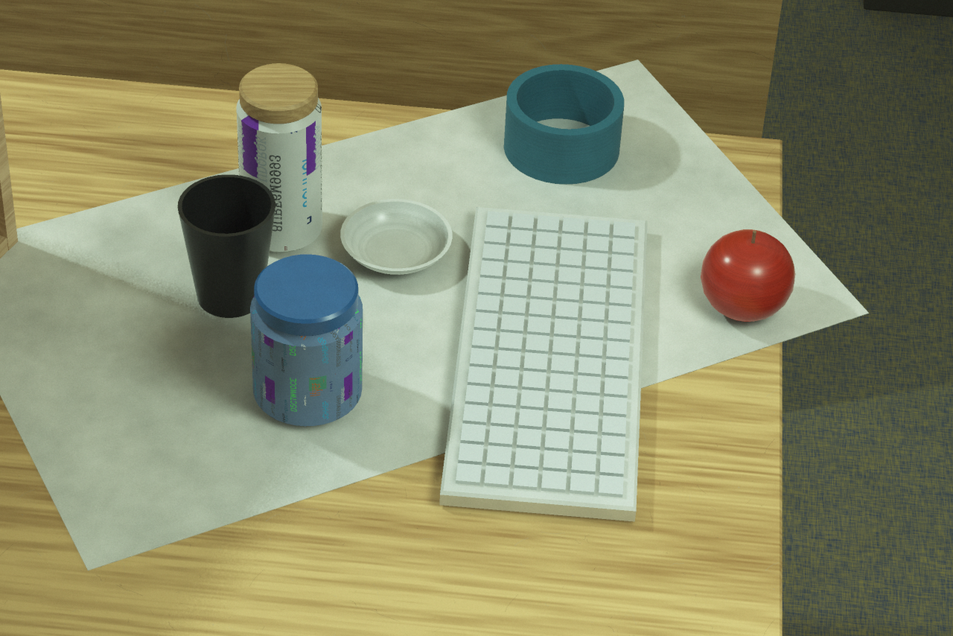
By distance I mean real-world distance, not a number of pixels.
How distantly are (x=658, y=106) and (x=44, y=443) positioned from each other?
1.955 ft

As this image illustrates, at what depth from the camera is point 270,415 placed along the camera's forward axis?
1.610 m

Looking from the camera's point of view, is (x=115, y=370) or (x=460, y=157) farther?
(x=460, y=157)

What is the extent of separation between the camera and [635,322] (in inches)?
66.33

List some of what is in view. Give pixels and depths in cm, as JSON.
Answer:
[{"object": "keyboard", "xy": [549, 366], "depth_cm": 164.7}, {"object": "cup", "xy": [226, 240], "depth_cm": 163.0}]

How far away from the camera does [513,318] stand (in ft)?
5.508

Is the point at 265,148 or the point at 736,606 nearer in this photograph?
the point at 736,606

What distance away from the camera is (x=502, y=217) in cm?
176.2

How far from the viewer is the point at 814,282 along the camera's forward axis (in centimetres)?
174.7

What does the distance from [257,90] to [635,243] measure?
30.5cm

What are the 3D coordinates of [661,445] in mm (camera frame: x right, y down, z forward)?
(127, 88, 1614)

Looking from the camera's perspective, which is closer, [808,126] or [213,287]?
[213,287]

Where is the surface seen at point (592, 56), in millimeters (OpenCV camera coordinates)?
(109, -247, 2220)

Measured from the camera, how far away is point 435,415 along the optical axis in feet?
5.337

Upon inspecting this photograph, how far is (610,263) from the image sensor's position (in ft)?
5.683

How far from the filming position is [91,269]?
1.725m

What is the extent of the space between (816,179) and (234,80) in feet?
2.828

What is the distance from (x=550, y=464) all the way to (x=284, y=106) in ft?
1.048
